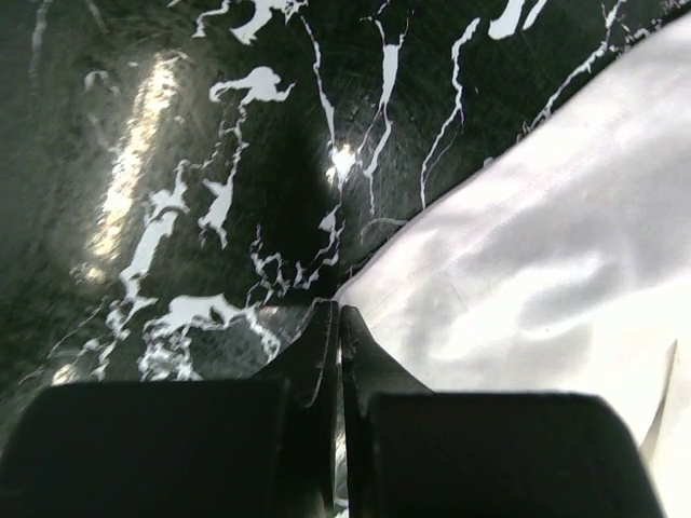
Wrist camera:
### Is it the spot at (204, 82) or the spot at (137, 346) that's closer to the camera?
The spot at (204, 82) is the nearer one.

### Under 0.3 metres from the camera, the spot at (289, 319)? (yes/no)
Yes.

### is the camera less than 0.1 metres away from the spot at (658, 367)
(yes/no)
No.

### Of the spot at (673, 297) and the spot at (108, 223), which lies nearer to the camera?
That would be the spot at (108, 223).

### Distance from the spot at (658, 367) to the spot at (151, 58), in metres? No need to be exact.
Close to 0.22 metres.

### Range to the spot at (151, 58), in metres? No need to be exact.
Approximately 0.11 metres.

